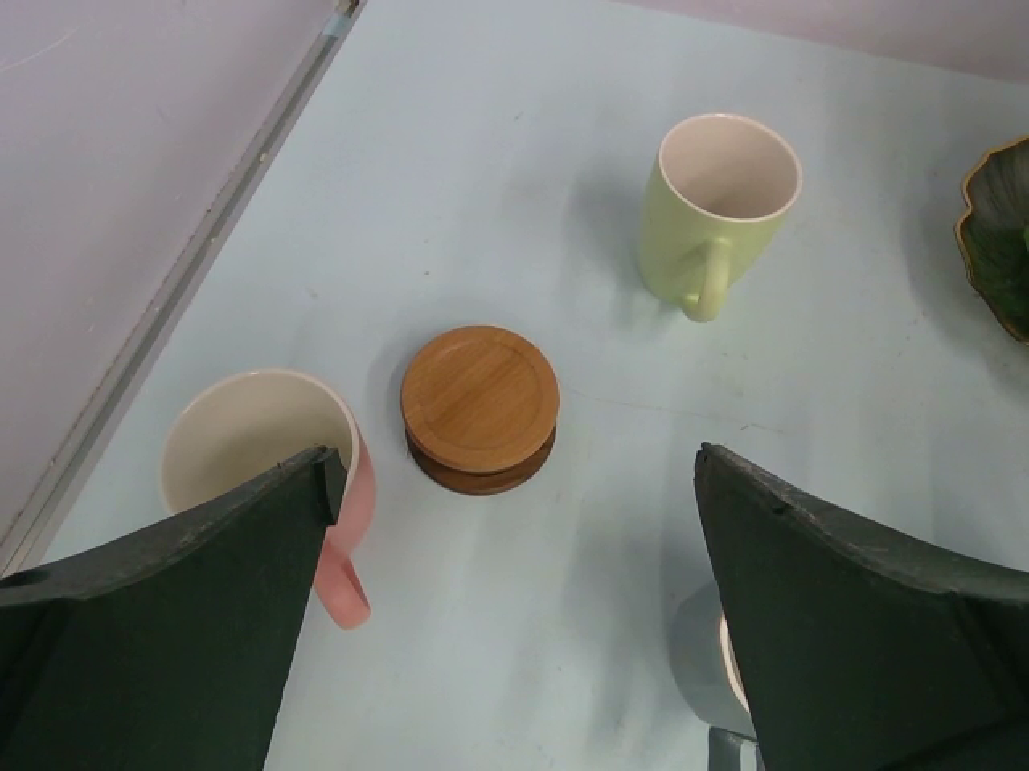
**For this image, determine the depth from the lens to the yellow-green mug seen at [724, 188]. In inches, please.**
~15.4 inches.

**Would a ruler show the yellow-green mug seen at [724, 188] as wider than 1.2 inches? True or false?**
True.

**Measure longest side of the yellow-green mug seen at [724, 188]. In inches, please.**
~4.5 inches.

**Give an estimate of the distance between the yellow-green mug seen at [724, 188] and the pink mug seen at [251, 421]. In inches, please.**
~12.0 inches.

